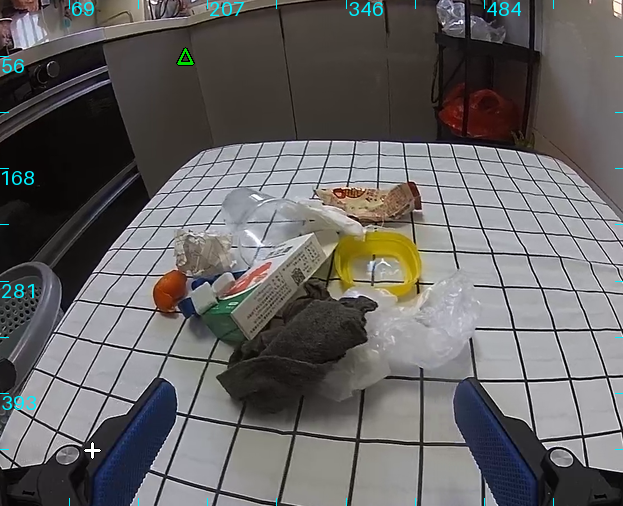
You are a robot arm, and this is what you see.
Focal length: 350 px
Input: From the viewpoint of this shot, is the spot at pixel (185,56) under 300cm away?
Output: yes
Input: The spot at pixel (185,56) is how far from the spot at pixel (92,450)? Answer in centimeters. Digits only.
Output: 134.8
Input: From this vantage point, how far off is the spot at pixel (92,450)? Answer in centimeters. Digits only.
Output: 6.3
